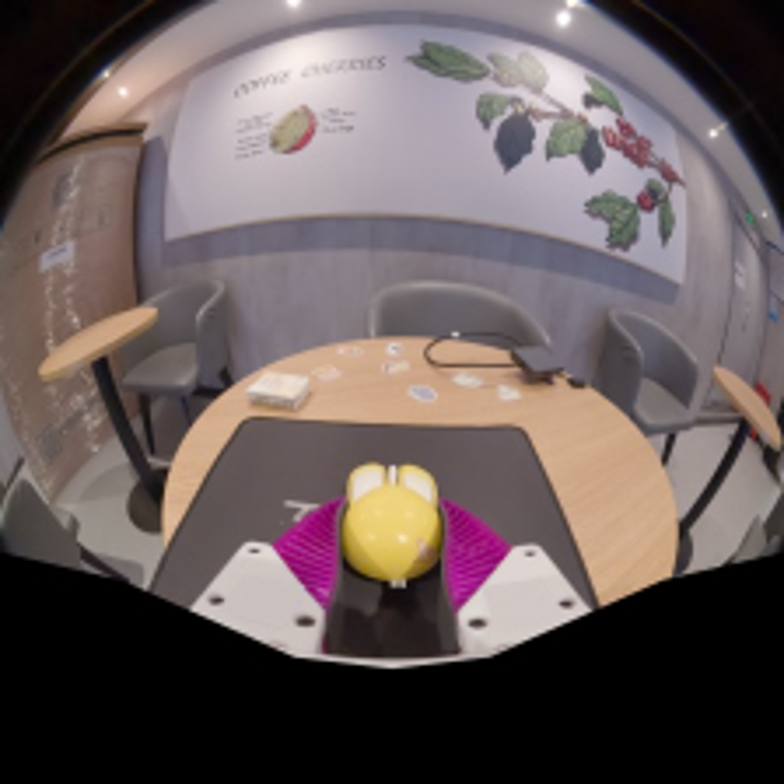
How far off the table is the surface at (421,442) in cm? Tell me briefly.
Its height is 0.0cm.
